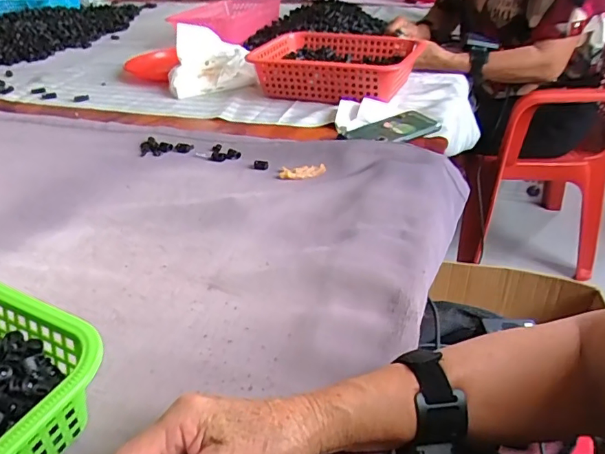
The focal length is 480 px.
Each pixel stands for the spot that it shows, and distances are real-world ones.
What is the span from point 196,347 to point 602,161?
1145 millimetres

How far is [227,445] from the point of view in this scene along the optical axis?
10.59 inches

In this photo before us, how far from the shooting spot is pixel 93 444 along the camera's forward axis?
0.350m

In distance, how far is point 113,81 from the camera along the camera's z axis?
43.22 inches

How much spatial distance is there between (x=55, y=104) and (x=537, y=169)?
1.113 m

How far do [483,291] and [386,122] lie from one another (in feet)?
1.690

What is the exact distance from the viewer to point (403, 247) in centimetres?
51.7

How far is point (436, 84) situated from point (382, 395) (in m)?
0.817

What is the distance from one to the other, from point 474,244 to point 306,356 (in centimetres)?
98.5

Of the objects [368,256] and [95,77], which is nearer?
[368,256]

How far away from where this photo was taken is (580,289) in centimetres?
104.3

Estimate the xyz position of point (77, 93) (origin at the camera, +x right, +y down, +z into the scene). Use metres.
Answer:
(-0.489, -0.289, 1.040)

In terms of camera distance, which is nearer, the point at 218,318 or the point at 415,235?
the point at 218,318

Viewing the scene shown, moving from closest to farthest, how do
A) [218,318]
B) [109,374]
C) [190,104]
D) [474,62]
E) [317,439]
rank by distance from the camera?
[317,439]
[109,374]
[218,318]
[190,104]
[474,62]

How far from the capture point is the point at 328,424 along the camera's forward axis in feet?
0.976

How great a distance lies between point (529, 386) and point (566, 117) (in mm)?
953

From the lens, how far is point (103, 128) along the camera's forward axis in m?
0.870

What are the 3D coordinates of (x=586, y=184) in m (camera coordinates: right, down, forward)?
(0.693, -0.103, 1.172)

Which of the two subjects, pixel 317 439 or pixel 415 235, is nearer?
pixel 317 439

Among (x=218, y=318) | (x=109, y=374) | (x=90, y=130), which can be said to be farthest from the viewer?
(x=90, y=130)

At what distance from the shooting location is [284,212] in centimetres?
57.7

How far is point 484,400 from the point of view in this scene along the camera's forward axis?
0.328m

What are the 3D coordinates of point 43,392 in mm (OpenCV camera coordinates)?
(-176, 113, 326)
